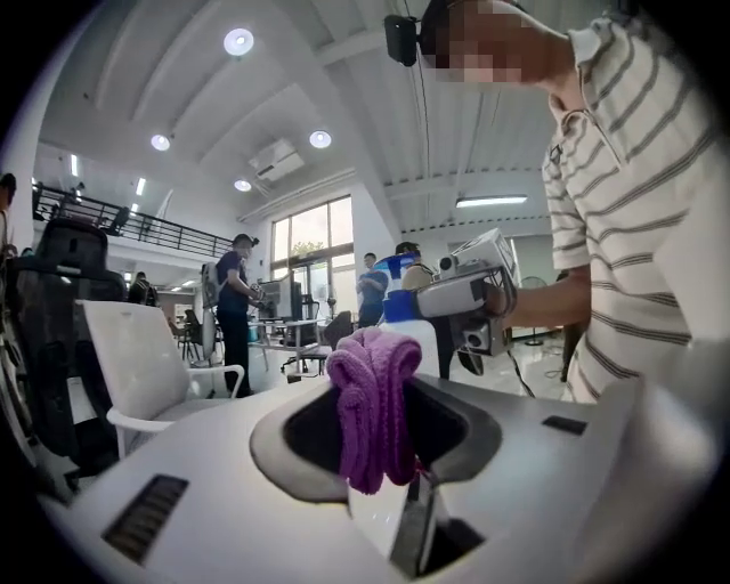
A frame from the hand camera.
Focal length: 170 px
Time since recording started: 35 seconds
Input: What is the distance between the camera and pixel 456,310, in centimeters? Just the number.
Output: 13.3
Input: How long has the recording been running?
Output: The recording has been running for 35 seconds.
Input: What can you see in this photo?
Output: There is a folded cloth held by a gripper, several people, office chairs, desks, a large window, ceiling lights and an upper level with a railing.
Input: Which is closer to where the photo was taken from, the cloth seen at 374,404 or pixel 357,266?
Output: cloth seen at 374,404
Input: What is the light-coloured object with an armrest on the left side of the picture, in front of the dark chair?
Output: It is a white office chair.
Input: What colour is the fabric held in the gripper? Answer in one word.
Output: Purple
